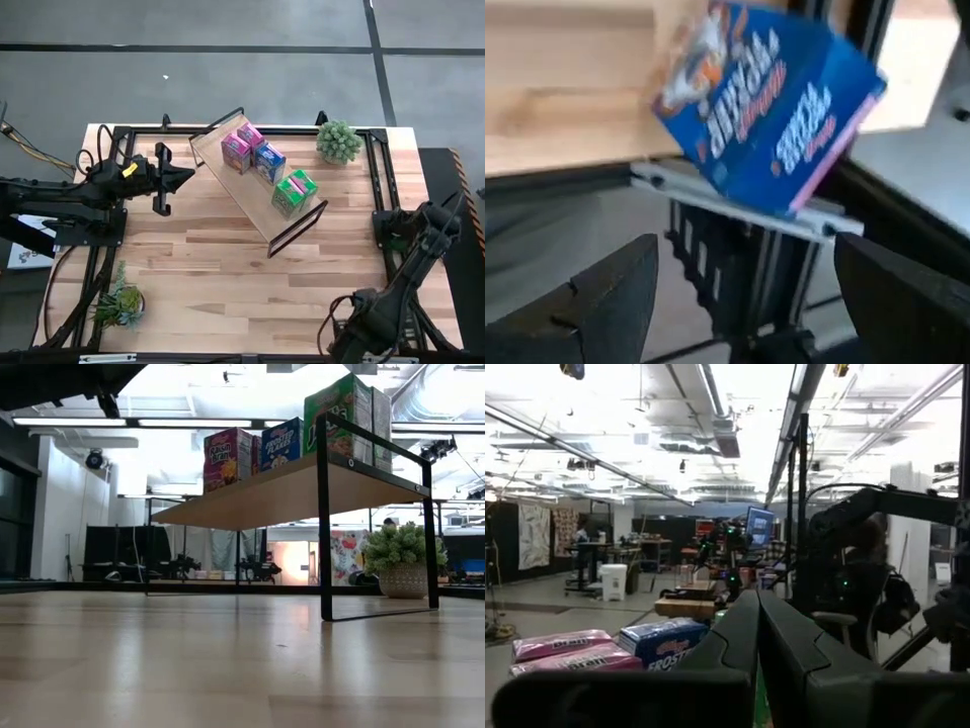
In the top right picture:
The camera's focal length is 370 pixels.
Q1. How far is the blue box near (766, 103) from my fingertips?
A1. About 6.0 centimeters

